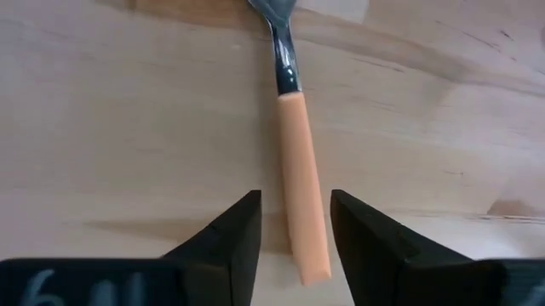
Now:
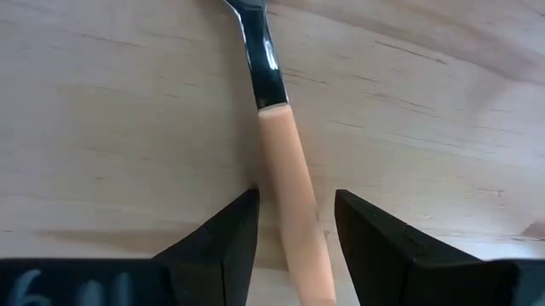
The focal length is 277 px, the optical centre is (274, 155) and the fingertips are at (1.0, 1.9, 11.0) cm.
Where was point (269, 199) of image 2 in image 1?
[277, 187]
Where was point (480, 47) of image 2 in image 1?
[424, 57]
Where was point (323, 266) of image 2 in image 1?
[322, 247]
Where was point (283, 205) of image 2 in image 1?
[290, 190]
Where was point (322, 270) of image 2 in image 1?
[321, 250]
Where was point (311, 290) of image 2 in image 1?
[310, 269]
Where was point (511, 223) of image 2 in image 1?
[475, 203]
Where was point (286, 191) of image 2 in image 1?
[292, 177]
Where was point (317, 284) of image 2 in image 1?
[316, 263]
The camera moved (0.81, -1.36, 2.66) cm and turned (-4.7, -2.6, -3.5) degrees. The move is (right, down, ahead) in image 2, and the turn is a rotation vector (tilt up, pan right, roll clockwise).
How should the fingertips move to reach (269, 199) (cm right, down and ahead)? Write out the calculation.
Same point in image 1: (277, 187)
Lens distortion: small
Corrected for the turn = (277, 187) rotated by (4.7, 2.6, 3.5) degrees = (288, 165)
Parallax in y = 165 - 199 = -34 px
Pixels from centre = 165 - 155 = 10 px
Depth = (focal length * move down - pixels from centre * move ahead) / parallax = (277 * (-1.36) - 10 * 2.66) / (-34) = (-376.72 - 26.6) / (-34) = -403.32 / (-34) = 11.9 cm
Right of the camera = (x - centre x) * depth / focal length = (269 - 274) * 11.9 / 277 = -0.2 cm
Down from the camera = (y - centre y) * depth / focal length = (199 - 155) * 11.9 / 277 = 1.9 cm
Offset = (right, down, depth) - fingertips = (-0.2, 1.9, 11.9) - (1.0, 1.9, 11.0) = (-1.2, 0.0, 0.9) cm
Between the fingers? maybe
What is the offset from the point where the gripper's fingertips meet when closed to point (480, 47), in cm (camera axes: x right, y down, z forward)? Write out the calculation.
Same point in image 1: (424, 57)
Lens distortion: small
Corrected for the turn = (424, 57) rotated by (4.7, 2.6, 3.5) degrees = (453, 38)
Parallax in x = 453 - 480 = -27 px
Pixels from centre = 453 - 274 = 179 px
Depth = (focal length * move right - pixels from centre * move ahead) / parallax = (277 * 0.81 - 179 * 2.66) / (-27) = (224.37 - 476.14) / (-27) = -251.77 / (-27) = 9.3 cm
Right of the camera ≈ 7.1 cm
Down from the camera ≈ -3.7 cm
Offset = (right, down, depth) - fingertips = (7.1, -3.7, 9.3) - (1.0, 1.9, 11.0) = (6.1, -5.6, -1.7) cm
Between the fingers? no
